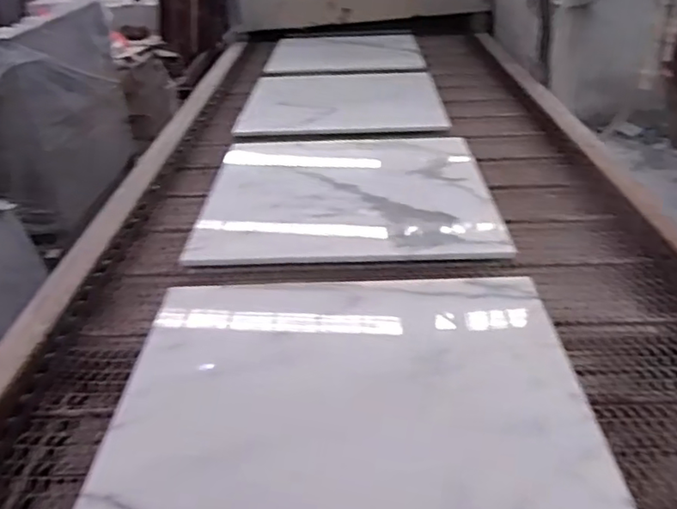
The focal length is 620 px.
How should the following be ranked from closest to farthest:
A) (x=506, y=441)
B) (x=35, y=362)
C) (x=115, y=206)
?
1. (x=506, y=441)
2. (x=35, y=362)
3. (x=115, y=206)

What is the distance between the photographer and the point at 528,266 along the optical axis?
811 mm

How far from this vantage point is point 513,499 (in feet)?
1.638

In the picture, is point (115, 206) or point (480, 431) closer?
point (480, 431)

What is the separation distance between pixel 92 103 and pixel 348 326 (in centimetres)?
185.7

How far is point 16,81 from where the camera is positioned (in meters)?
1.764

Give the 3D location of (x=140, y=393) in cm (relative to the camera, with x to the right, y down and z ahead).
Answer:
(-19.7, 13.8, 61.3)

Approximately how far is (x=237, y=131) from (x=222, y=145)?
0.284 ft

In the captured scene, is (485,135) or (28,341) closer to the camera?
(28,341)

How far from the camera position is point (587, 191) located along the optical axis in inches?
38.98

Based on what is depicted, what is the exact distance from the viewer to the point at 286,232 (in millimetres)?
873

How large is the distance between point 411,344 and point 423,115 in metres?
0.789

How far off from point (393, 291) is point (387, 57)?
1165 mm

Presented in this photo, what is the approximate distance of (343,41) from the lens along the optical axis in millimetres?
1939

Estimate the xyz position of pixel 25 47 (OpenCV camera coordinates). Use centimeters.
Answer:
(-89.1, -58.8, 175.2)

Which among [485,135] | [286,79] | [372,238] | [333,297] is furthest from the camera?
[286,79]

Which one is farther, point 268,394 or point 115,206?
point 115,206

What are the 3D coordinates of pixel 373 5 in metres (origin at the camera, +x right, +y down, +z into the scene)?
(0.114, -0.818, 2.024)

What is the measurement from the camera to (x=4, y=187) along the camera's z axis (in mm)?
1880

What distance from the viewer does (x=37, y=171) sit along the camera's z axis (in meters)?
1.950

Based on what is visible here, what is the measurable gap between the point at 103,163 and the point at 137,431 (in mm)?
1830

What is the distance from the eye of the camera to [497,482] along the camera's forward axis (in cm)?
51.5

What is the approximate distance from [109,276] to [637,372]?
2.141 feet
